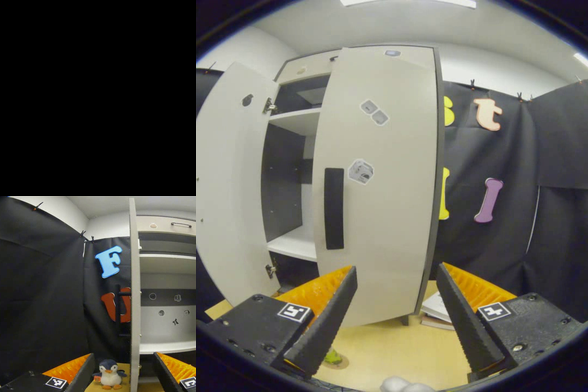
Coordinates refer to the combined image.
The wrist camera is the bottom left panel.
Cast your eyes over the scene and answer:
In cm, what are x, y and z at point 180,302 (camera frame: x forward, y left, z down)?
(57.9, -48.9, 5.2)

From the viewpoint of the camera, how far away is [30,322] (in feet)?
2.089

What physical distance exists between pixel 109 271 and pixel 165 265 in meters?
0.580

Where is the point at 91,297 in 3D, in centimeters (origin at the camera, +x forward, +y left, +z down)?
(105.4, 6.2, 3.1)

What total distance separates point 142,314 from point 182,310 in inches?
9.97

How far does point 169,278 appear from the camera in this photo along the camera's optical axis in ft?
2.017

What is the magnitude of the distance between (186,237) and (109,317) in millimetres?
905

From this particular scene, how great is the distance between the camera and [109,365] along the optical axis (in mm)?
555

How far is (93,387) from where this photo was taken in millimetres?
552

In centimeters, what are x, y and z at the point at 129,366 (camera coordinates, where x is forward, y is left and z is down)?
(85.0, -24.9, 75.0)

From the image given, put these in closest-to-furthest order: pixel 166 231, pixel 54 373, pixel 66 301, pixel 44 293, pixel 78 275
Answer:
pixel 54 373 < pixel 166 231 < pixel 44 293 < pixel 66 301 < pixel 78 275

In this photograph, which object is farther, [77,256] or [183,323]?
[77,256]

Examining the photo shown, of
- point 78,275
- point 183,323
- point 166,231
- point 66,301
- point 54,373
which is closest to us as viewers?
point 54,373

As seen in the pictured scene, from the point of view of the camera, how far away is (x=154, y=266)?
1.756ft

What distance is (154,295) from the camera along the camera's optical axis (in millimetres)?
639

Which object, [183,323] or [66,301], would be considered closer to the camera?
[183,323]

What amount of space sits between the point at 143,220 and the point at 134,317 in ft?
1.755

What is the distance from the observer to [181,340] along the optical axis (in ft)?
1.469

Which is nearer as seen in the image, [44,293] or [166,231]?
[166,231]

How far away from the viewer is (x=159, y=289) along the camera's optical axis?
631 mm

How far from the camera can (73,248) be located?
940mm

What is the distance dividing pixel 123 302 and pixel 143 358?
1.748 ft

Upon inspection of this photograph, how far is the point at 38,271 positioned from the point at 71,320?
497mm
